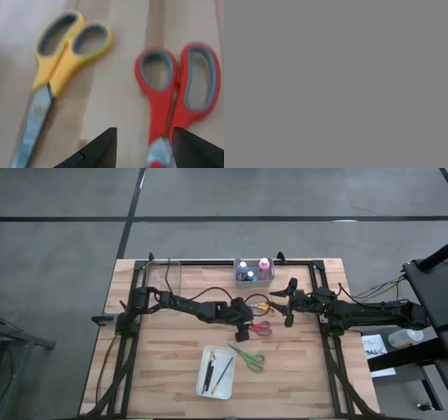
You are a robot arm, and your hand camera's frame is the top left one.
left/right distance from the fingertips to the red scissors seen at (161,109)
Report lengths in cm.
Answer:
1.6cm right
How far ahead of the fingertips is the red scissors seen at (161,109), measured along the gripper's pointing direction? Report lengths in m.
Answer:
~0.043m
